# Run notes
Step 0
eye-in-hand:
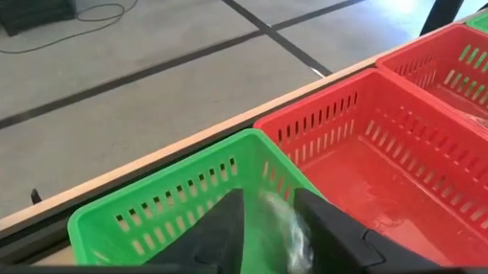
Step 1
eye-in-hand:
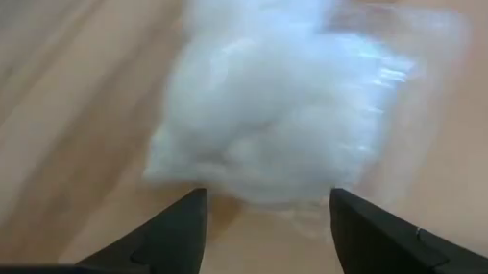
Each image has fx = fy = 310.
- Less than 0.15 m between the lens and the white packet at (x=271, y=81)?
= yes
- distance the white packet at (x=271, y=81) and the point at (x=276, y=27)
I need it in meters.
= 0.02
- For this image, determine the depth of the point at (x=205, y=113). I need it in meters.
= 0.11
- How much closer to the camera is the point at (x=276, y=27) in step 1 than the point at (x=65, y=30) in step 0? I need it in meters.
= 2.00
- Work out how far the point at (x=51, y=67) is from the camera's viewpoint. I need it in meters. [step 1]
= 0.12
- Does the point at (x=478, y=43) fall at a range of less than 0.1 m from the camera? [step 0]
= no
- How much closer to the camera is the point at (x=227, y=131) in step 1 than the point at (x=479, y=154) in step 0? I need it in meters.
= 0.07
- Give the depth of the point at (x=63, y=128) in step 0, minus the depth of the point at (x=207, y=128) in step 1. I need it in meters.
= 1.35
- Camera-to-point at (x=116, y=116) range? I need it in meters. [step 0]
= 1.52
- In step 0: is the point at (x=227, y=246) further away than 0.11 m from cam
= no
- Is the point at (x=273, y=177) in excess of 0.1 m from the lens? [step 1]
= yes
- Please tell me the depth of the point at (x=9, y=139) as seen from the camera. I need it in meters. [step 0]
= 1.43
